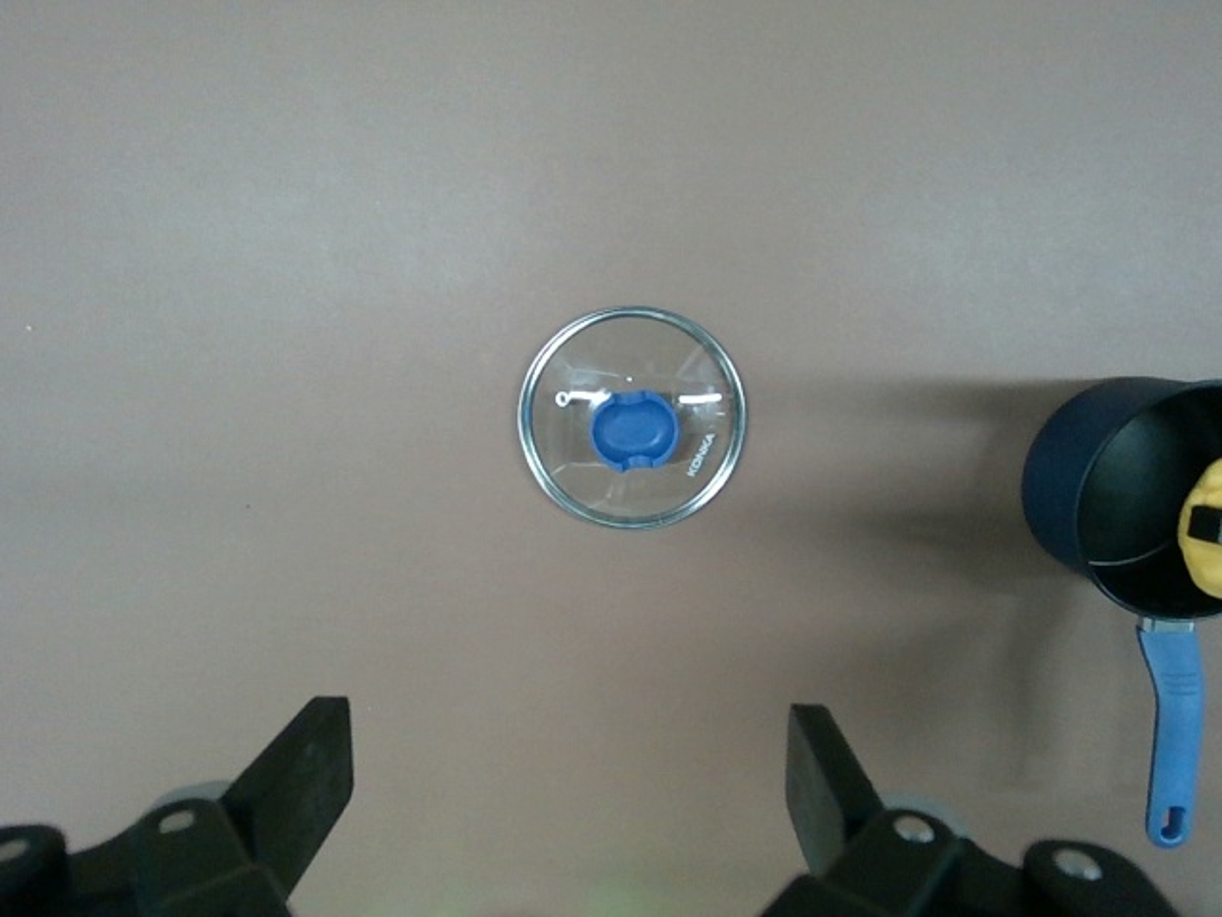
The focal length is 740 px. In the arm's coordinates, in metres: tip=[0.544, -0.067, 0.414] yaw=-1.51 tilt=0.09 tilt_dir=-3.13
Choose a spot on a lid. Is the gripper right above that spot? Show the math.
Lid: pixel (631, 409)
Where the gripper would land: (604, 465)
Error right in the image ≈ 0.019 m
Error up in the image ≈ 0.039 m
Image right, in the arm's axes = (cos(yaw), sin(yaw)) = (cos(-1.51), sin(-1.51)) = (0.061, -0.998)
Image up, in the arm's axes = (-sin(yaw), cos(yaw)) = (0.998, 0.061)
Move = error right × image right + error up × image up = 0.019 × (0.061, -0.998) + 0.039 × (0.998, 0.061) = (0.040, -0.017) m
New position = tip + move = (0.544, -0.067) + (0.040, -0.017) = (0.584, -0.084) m
Length of the move = √(0.040² + (-0.017)²) = 0.043 m
Lined up (within 0.02 m)? 0.043 ≥ 0.02, so no
